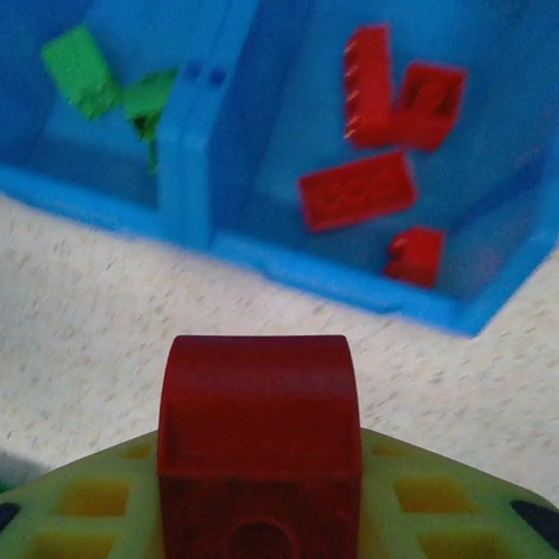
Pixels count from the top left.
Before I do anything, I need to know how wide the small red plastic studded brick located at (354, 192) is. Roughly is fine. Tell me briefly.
Around 35 millimeters across.
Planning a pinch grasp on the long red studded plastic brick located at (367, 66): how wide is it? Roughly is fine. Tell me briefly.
My estimate is 30 millimeters.
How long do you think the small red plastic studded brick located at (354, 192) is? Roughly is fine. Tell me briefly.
Maybe 65 millimeters.
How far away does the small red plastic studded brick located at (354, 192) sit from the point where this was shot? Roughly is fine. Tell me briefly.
Around 268 millimeters.
